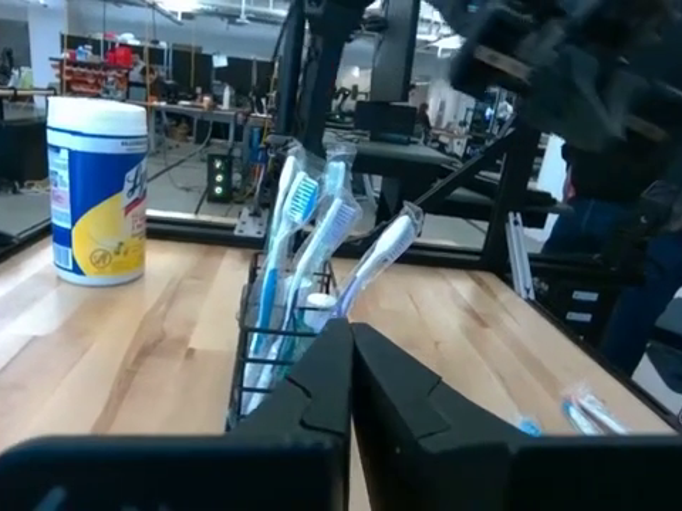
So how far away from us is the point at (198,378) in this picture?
43.5 cm.
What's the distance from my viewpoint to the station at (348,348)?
8.9 cm.
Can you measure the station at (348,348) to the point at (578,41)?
36.7 cm.
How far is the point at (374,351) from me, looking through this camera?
8.8 cm.
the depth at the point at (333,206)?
35.3 cm.
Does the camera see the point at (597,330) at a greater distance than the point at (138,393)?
Yes.
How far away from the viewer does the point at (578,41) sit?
35.7 cm.
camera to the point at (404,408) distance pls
6.6 cm.
